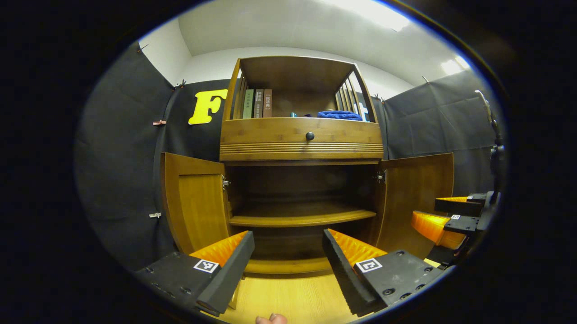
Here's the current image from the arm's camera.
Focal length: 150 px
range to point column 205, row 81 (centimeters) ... 88.0
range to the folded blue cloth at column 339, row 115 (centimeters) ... 51.7
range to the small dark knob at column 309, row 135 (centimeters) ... 40.9
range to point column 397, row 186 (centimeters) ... 33.3
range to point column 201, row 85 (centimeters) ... 86.4
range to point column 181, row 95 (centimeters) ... 80.3
